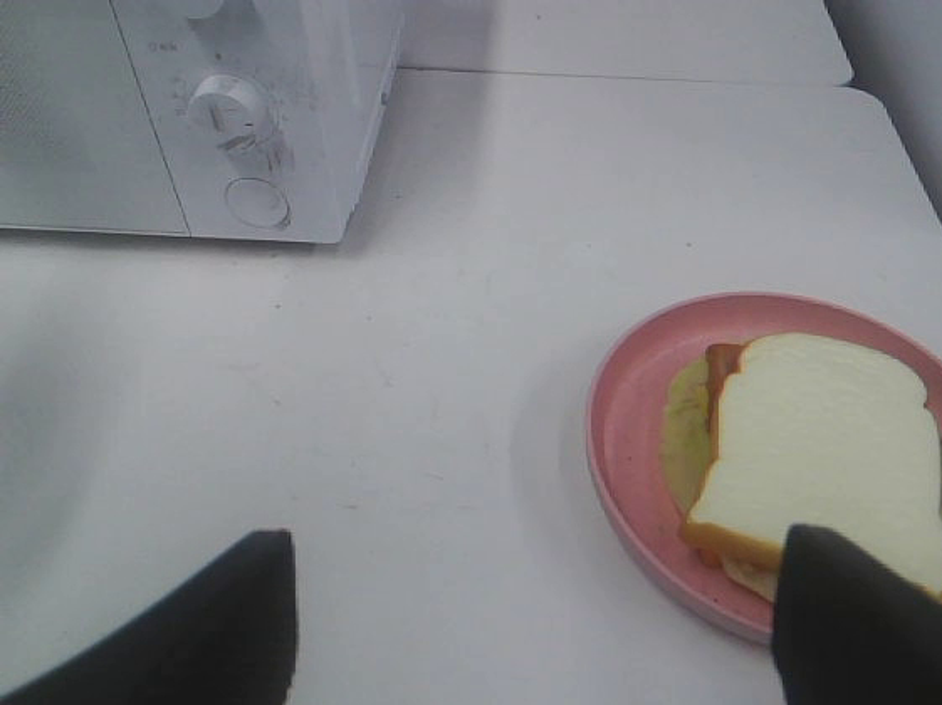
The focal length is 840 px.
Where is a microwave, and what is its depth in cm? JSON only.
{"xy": [192, 118], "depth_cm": 43.9}
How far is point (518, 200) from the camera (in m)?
0.584
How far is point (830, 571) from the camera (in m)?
0.103
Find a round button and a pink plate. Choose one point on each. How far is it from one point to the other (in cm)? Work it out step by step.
Round button: at (259, 205), depth ≈ 50.0 cm
Pink plate: at (635, 373), depth ≈ 45.7 cm
Offset across the image ≈ 24.0 cm
Depth offset = 50.0 − 45.7 = 4.3 cm
Straight-line distance = √(offset across the image² + depth offset²) = √(24.0² + 4.3²) = 24.4 cm
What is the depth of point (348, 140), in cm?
51.5
